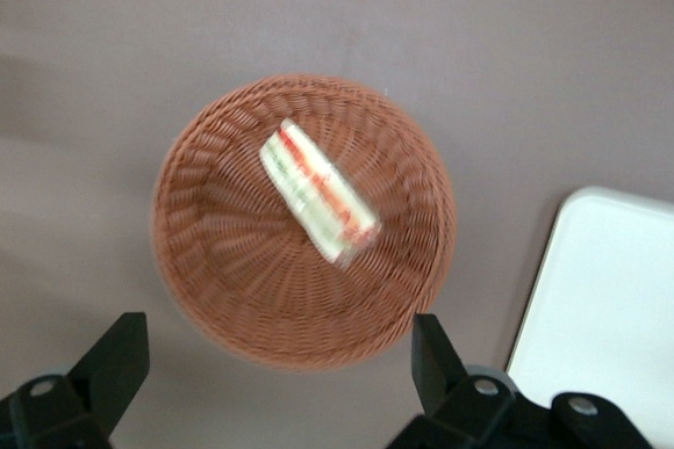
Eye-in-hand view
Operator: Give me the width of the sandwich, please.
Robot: about 53 mm
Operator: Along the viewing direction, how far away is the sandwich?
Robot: about 380 mm
